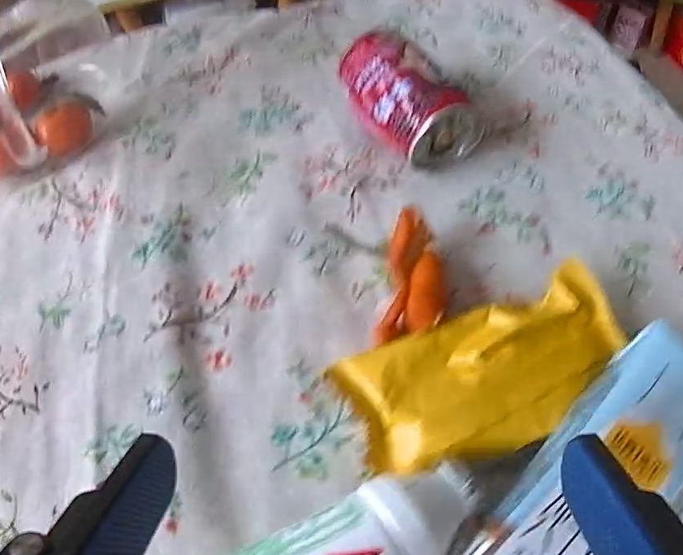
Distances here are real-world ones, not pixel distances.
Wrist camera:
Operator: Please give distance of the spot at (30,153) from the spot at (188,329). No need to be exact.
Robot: ~14 cm
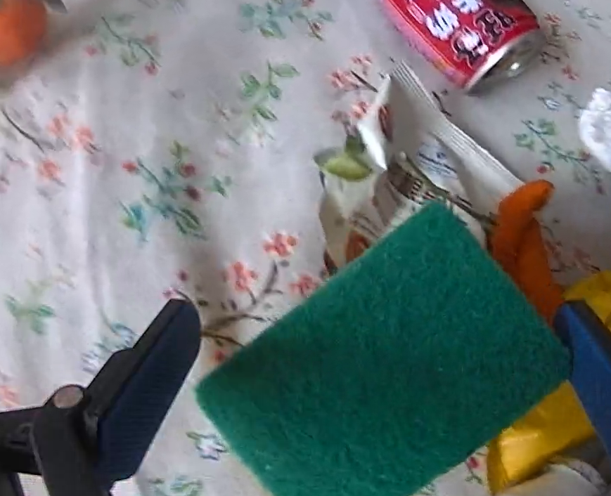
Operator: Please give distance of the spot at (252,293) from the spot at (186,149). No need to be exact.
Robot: ~6 cm
